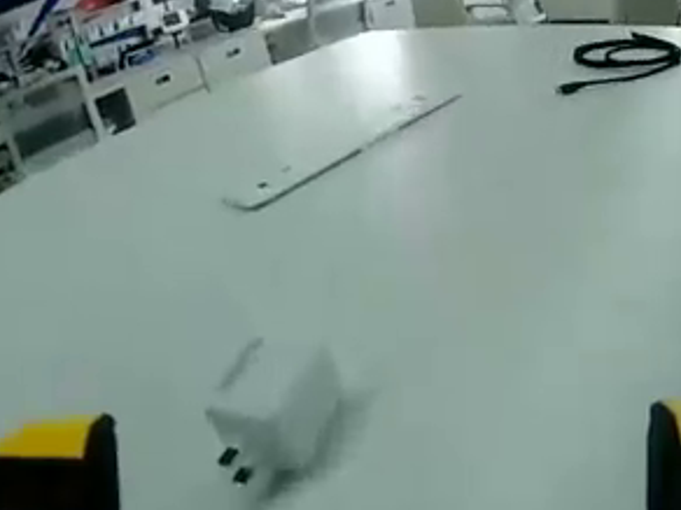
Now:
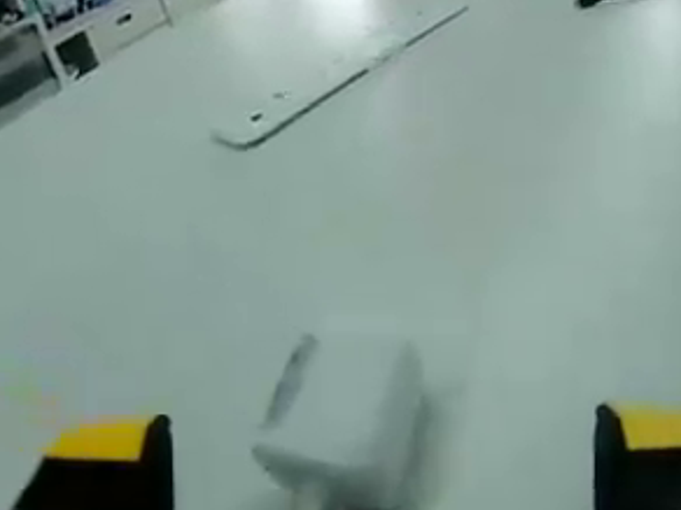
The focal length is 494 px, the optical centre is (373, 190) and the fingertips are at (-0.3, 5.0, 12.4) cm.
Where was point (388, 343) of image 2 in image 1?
[311, 349]
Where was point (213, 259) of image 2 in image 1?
[211, 294]
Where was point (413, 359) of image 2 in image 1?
[328, 364]
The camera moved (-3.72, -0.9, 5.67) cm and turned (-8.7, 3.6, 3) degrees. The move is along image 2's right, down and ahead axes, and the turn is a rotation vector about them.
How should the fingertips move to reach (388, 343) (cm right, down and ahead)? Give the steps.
Match in image 1: (311, 349)
Lens distortion: small
With the camera's turn undone = (311, 349) rotated by (8.7, -3.6, -3) degrees = (288, 274)
Disparity in x = 288 - 388 = -100 px
Pixels from centre = 288 - 373 = -85 px
Depth = (focal length · move right - pixels from centre · move ahead) / disparity = (494 · (-3.72) - (-85) · 5.67) / (-100) = (-1837.68 - (-481.95)) / (-100) = -1355.73 / (-100) = 13.6 cm
Right of the camera ≈ 0.4 cm
Down from the camera ≈ 4.4 cm
From the fingertips = (right, down, depth) - fingertips = (0.4, 4.4, 13.6) - (-0.3, 5.0, 12.4) = (0.7, -0.6, 1.2) cm
Would the fingertips close on that exact spot? maybe
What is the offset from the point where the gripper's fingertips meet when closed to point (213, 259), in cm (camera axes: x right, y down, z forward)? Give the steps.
Match in image 1: (211, 294)
Lens distortion: too large to triangulate
Estimated depth ≈ 24.3 cm
Right of the camera ≈ -8.2 cm
Down from the camera ≈ 3.6 cm
From the fingertips = (right, down, depth) - fingertips = (-8.2, 3.6, 24.3) - (-0.3, 5.0, 12.4) = (-7.9, -1.4, 11.9) cm
Would the fingertips close on that exact spot? no
